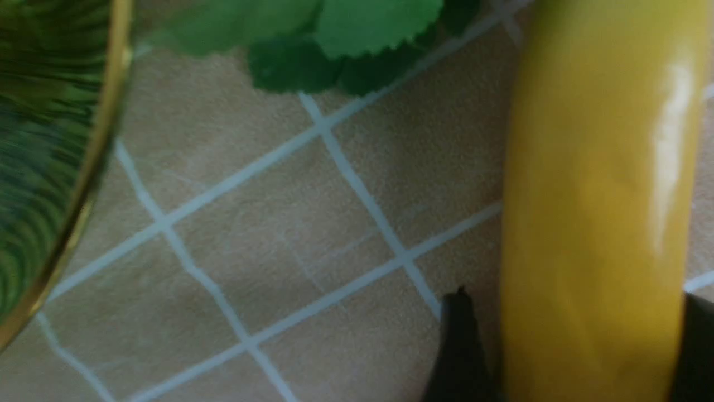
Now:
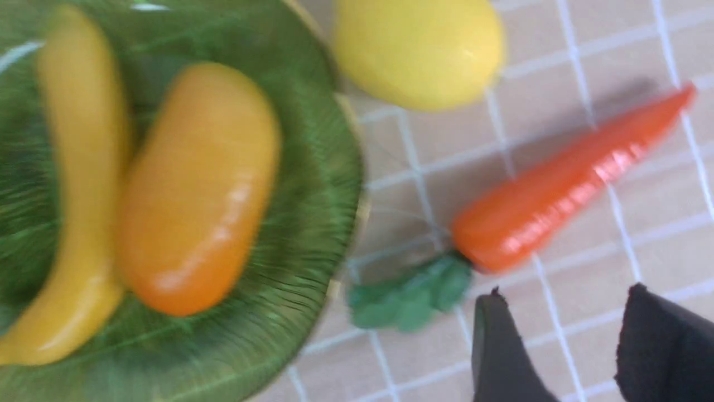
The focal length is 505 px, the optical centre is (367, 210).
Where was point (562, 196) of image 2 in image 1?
out of view
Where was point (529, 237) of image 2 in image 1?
out of view
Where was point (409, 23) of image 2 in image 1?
out of view
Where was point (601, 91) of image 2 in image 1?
out of view
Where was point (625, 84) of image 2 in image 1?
out of view
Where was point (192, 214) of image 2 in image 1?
out of view
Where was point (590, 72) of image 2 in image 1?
out of view
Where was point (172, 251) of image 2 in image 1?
out of view
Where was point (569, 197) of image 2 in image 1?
out of view
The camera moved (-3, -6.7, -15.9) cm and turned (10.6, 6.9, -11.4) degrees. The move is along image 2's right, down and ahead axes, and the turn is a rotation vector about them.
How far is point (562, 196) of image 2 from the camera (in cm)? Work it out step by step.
In image 1: out of view, so can't triangulate
Depth by eye: about 24.9 cm
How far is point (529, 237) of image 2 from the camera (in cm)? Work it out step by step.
In image 1: out of view, so can't triangulate
Depth by eye: about 24.6 cm
